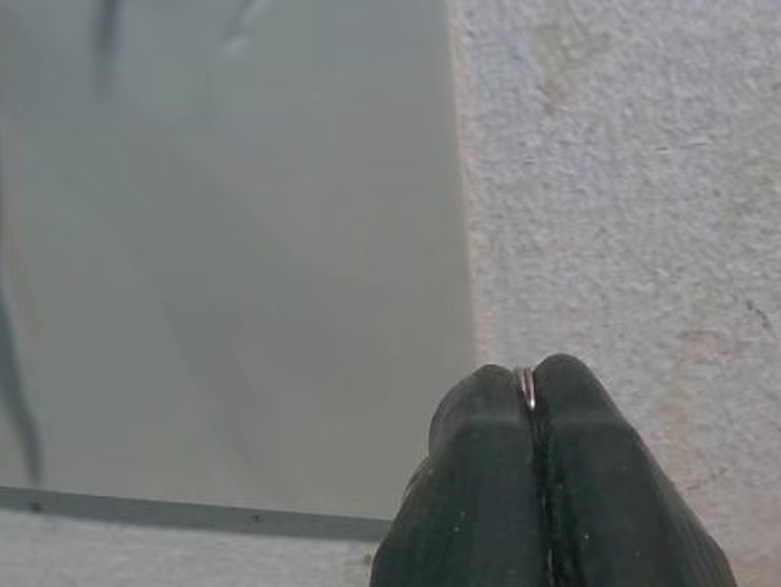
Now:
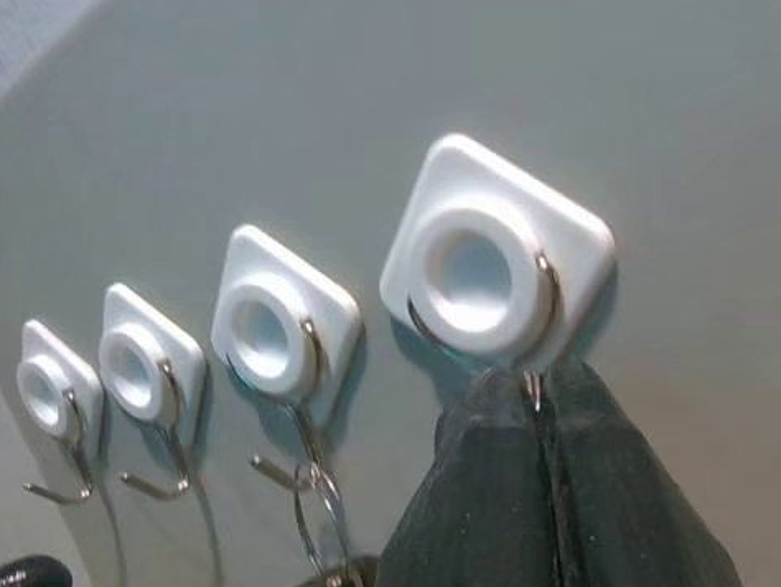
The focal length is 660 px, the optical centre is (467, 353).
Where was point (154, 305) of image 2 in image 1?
out of view
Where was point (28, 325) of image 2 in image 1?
out of view
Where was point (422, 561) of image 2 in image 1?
on the gripper
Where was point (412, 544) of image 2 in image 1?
on the gripper
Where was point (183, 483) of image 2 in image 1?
out of view
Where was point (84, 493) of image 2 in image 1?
out of view
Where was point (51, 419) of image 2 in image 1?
out of view
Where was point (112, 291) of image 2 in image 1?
out of view
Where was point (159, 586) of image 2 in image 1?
out of view
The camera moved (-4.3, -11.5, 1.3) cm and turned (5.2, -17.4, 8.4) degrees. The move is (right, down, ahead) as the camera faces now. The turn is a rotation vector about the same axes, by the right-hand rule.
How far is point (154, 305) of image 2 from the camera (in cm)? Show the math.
Match in image 1: out of view, so can't triangulate
Depth by eye ≈ 18.4 cm
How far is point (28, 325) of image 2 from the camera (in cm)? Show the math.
Match in image 1: out of view, so can't triangulate
Depth by eye ≈ 21.8 cm
